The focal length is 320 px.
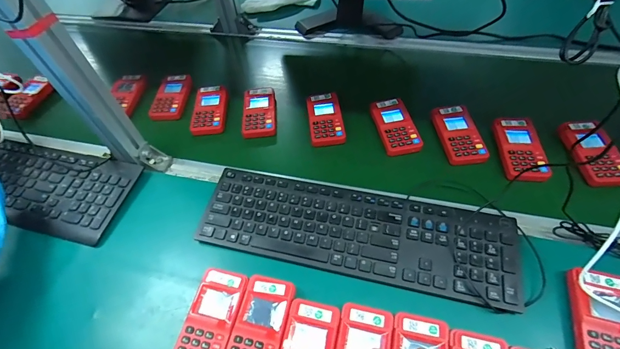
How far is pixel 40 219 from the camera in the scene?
1.664ft

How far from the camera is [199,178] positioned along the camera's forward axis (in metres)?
0.550

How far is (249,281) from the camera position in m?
0.416

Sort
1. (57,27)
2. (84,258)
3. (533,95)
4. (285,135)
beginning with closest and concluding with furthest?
(57,27) → (84,258) → (533,95) → (285,135)

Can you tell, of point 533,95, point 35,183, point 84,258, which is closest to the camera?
point 84,258

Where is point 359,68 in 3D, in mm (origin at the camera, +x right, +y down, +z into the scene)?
(146, -310, 941)

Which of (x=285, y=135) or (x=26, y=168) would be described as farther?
(x=285, y=135)

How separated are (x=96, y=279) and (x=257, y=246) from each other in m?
0.235

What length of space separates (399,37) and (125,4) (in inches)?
30.55

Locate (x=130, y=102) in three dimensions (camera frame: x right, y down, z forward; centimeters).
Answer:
(-37.4, -15.0, 66.7)

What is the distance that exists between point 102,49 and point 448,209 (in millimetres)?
1084

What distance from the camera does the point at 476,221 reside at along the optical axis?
0.436 metres

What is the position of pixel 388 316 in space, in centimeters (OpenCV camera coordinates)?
(9.3, 16.8, 37.9)

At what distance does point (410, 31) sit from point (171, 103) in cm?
56.1

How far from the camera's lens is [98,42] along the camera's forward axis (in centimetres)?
97.3

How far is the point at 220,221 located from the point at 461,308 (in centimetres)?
34.8

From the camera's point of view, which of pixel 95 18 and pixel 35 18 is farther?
pixel 95 18

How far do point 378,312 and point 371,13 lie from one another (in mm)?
691

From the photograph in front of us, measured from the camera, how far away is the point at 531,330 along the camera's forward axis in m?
0.378

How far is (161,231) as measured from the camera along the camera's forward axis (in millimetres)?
499

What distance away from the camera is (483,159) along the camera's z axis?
0.509 metres

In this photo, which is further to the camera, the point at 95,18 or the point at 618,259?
the point at 95,18

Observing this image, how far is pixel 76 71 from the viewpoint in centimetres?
42.4
